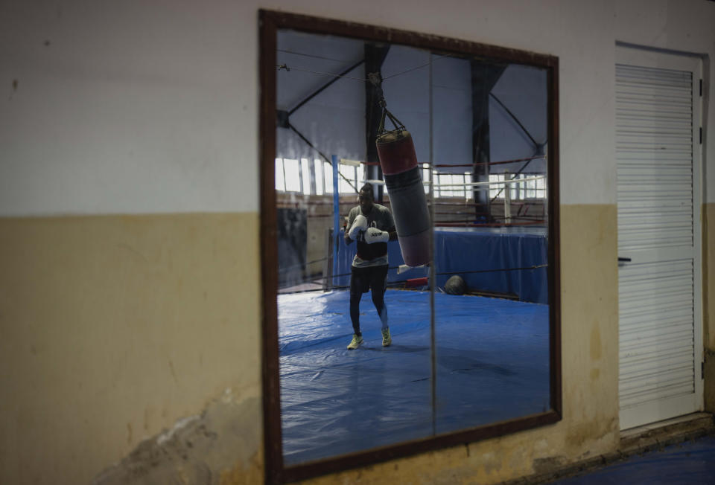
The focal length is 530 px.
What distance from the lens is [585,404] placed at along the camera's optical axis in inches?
99.8

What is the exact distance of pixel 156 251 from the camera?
5.62ft

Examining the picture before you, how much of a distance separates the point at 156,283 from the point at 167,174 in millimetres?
356

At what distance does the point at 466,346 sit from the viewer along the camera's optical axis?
4570 millimetres

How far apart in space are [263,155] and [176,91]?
0.34 m

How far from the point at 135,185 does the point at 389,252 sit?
21.0ft

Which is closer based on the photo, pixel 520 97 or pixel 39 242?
pixel 39 242

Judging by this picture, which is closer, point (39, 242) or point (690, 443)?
point (39, 242)

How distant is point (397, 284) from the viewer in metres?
7.48

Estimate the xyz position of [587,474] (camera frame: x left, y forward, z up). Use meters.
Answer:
(-1.06, 2.46, -1.07)

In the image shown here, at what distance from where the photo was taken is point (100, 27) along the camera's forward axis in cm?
164

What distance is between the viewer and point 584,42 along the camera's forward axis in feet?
8.27

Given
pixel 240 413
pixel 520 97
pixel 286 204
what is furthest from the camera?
pixel 520 97

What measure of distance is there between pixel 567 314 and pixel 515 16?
4.51 feet

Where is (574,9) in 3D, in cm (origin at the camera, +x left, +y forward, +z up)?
(-102, 250, 110)

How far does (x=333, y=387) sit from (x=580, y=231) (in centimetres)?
186

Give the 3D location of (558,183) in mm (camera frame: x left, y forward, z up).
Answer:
(-927, 2449, 272)

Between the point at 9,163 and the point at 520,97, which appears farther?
the point at 520,97

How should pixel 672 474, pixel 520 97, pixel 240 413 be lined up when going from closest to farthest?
pixel 240 413 < pixel 672 474 < pixel 520 97

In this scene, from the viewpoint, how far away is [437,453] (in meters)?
2.20

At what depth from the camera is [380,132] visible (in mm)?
5125

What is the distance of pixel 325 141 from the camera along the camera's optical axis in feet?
35.6

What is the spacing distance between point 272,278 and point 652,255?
6.87ft
